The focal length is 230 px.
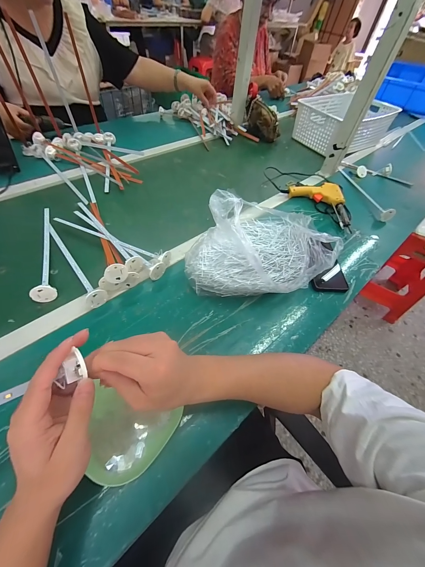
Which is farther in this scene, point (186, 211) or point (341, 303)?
point (186, 211)

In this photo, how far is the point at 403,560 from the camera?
0.163 m

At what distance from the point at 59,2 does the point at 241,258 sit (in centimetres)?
121.3

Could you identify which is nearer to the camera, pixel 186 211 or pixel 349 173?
pixel 186 211

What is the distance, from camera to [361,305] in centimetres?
144.6

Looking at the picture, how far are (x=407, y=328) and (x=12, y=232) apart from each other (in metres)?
1.873

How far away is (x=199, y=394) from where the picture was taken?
26.6cm

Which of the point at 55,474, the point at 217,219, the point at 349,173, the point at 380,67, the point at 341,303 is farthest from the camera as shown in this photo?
the point at 349,173

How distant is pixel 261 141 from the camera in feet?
3.096

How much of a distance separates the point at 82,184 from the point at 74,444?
0.659m

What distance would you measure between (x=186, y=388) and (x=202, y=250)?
25.4 centimetres

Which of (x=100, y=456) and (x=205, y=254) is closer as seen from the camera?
(x=100, y=456)

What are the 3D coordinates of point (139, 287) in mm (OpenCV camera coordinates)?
(-144, 8, 446)

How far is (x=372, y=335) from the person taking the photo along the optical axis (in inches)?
51.53

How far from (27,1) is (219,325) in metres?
1.196

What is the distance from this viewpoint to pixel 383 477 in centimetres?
21.4

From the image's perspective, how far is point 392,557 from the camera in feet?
0.558

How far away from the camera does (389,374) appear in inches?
46.61

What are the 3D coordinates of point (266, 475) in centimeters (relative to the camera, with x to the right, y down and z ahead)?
(10.1, 36.0, 42.4)

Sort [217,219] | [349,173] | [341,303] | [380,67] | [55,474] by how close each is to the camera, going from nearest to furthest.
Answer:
1. [55,474]
2. [217,219]
3. [341,303]
4. [380,67]
5. [349,173]

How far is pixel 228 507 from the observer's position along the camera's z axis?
38.9 cm

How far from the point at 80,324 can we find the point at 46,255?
0.654 ft

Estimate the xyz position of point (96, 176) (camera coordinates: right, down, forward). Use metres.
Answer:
(-0.341, -0.315, 0.666)
